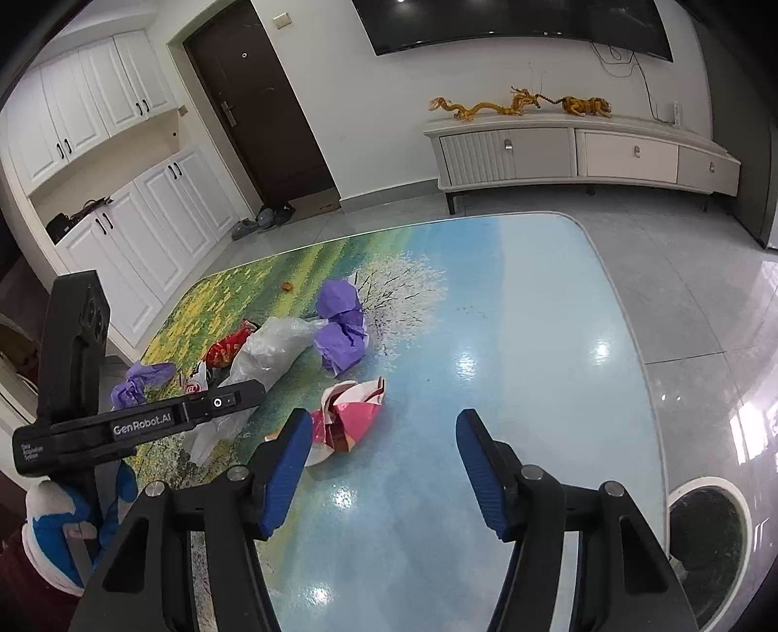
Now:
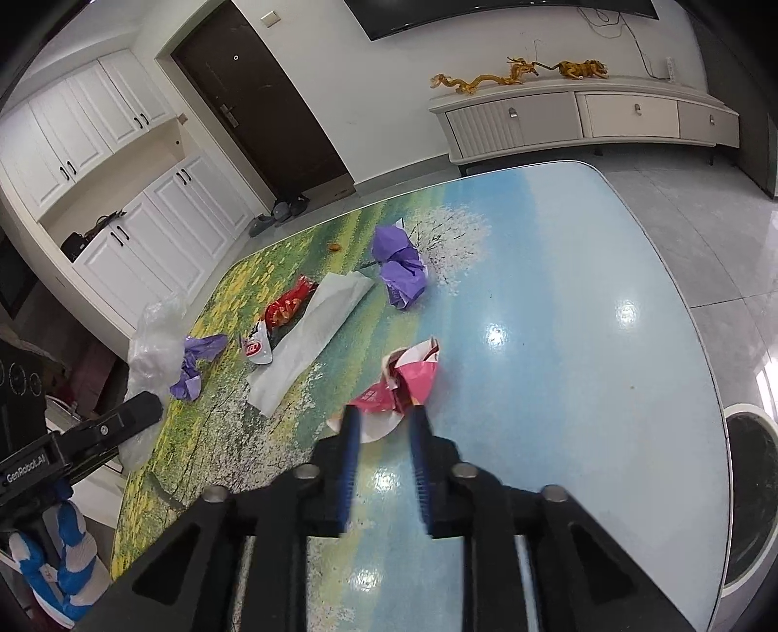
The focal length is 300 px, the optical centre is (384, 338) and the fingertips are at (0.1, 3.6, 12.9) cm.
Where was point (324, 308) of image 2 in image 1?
[262, 358]
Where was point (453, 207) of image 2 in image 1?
[413, 257]
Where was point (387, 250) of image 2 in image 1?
[331, 309]
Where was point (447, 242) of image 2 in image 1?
[397, 302]
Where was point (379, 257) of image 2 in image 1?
[322, 314]
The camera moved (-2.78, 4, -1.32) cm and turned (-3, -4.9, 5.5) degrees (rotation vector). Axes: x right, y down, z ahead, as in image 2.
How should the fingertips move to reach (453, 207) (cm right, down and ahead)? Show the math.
In image 1: (413, 257)
Lens distortion: too large to triangulate
Depth by eye ≈ 27.4 cm
Right of the camera ≈ 6.9 cm
Down from the camera ≈ -13.2 cm
From the fingertips = (right, down, depth) − fingertips = (6.9, -13.2, 27.4) − (0.1, 3.6, 12.9) = (6.8, -16.8, 14.5) cm
If I closed now, would that point be between the fingertips? no
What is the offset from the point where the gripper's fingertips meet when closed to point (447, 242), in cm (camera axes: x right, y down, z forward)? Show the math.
In image 1: (397, 302)
Lens distortion: too large to triangulate
Depth by eye ≈ 24.4 cm
Right of the camera ≈ 5.4 cm
Down from the camera ≈ -8.2 cm
From the fingertips = (right, down, depth) − fingertips = (5.4, -8.2, 24.4) − (0.1, 3.6, 12.9) = (5.3, -11.8, 11.5) cm
If I closed now, would that point be between the fingertips? no
